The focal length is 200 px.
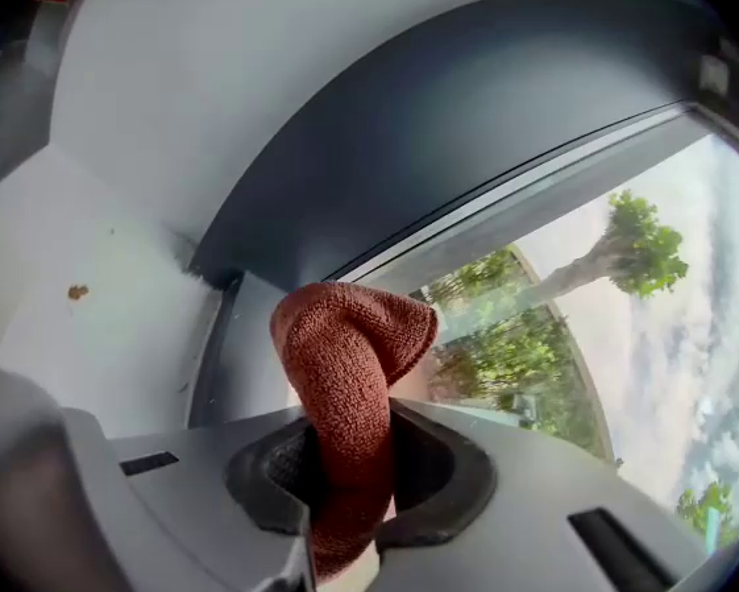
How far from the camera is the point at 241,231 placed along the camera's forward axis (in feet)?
0.486

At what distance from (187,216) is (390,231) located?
196 mm

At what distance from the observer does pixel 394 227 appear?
0.515 ft

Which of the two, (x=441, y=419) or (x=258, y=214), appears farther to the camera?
(x=258, y=214)

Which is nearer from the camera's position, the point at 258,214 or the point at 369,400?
the point at 369,400

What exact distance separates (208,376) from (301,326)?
0.401 ft

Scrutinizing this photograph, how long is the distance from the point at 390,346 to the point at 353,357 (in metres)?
0.018

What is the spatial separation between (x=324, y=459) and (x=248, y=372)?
0.119 m

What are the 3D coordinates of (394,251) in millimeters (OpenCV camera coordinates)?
(22, -39, 171)

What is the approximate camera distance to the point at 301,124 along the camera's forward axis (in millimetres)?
100

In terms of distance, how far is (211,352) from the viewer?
0.136 metres

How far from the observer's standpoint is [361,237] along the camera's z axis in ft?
0.534

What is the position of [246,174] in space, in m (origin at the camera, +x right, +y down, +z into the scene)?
(-0.088, -0.088, 0.118)

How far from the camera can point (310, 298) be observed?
8.2 centimetres

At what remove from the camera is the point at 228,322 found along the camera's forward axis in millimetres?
154

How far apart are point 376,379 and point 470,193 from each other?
0.147 meters

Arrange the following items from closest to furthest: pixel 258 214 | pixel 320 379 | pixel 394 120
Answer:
pixel 320 379 < pixel 394 120 < pixel 258 214

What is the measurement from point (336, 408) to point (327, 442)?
0.017 m

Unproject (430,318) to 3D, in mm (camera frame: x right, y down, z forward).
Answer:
(28, 10, 91)

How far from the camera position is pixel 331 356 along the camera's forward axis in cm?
7.1

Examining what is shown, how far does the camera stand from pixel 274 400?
6.20 inches

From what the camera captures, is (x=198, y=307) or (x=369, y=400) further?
(x=198, y=307)

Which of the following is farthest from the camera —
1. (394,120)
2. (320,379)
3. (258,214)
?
(258,214)
